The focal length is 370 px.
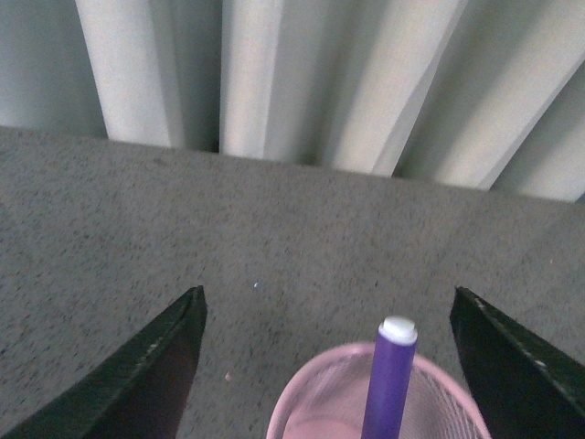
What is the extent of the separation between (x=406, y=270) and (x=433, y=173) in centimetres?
17.4

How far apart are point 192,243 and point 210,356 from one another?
3.87 inches

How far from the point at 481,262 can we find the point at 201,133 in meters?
0.321

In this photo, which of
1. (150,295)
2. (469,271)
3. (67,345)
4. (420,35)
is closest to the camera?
(67,345)

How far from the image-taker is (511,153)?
396mm

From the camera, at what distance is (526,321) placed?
0.303 m

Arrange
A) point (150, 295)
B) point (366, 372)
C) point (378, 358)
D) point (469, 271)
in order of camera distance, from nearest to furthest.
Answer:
point (378, 358)
point (366, 372)
point (150, 295)
point (469, 271)

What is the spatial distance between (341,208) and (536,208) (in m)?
0.248

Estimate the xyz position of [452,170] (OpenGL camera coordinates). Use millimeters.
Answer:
(188, 64, -427)

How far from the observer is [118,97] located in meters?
0.341

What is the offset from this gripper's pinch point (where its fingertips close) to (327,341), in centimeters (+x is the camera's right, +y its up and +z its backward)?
(1.6, -6.0, -15.4)

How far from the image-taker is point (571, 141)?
0.402m

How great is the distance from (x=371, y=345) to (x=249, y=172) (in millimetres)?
261

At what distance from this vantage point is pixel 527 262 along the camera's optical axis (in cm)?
35.8

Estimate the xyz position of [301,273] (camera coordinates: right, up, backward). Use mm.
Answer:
(7, -40, -295)

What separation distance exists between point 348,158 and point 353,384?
0.951ft

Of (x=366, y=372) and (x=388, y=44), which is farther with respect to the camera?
(x=388, y=44)

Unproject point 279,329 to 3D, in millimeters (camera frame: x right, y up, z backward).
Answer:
(-9, -73, -256)

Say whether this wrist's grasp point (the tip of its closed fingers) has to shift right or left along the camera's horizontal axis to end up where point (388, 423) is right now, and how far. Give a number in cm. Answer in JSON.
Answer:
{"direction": "right", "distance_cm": 2.8}

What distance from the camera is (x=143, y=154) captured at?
36.8 cm

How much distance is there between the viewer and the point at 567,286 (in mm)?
343

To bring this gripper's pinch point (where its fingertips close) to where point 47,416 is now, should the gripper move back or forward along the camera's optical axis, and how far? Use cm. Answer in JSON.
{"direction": "back", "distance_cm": 4.4}

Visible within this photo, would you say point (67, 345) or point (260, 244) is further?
point (260, 244)

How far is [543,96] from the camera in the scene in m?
0.336

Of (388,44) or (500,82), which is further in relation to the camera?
(500,82)

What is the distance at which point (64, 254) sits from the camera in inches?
10.58

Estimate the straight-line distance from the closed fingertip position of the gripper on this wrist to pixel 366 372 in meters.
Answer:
0.074
